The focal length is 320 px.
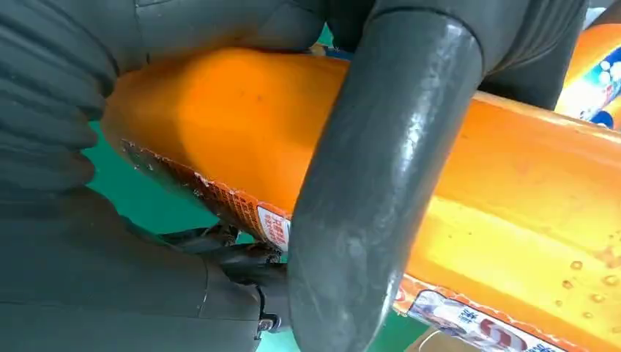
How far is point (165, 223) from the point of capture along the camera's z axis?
259mm

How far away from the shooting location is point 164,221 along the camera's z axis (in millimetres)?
258
